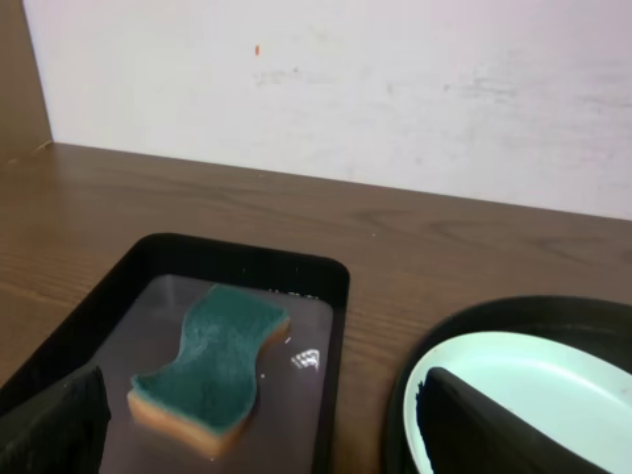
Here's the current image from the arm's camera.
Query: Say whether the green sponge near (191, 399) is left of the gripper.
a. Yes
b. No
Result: a
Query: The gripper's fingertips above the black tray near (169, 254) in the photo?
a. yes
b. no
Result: b
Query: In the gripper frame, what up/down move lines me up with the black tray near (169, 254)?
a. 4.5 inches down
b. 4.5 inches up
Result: a
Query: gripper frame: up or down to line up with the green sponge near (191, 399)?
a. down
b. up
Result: a
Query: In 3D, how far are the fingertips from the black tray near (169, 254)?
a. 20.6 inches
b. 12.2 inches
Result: b
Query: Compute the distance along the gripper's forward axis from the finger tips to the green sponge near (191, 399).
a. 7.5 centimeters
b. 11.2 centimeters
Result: b
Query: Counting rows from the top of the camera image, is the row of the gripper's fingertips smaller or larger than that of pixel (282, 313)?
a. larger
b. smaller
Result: a
